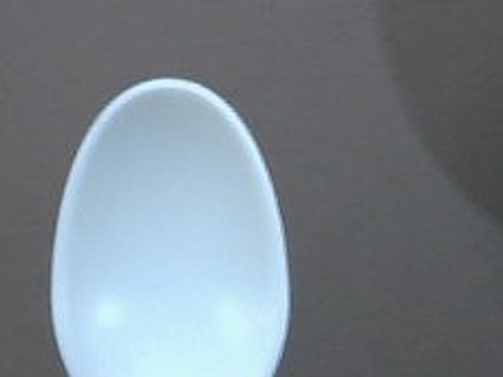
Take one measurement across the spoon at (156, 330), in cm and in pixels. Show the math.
Real span ≈ 3.4 cm
Endpoints: (54, 330), (287, 330)
Span in the image = 287 − 54 = 233 px
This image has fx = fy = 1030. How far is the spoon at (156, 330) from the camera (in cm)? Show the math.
Depth = focal length × real span / span in the image = 1030 × 3.4 / 233 = 15.0 cm
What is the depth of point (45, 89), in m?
0.24
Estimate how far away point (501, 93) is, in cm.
24.7
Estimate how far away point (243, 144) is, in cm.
15.7
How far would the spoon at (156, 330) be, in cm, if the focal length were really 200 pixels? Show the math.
Depth = focal length × real span / span in the image = 200 × 3.4 / 233 = 2.9 cm
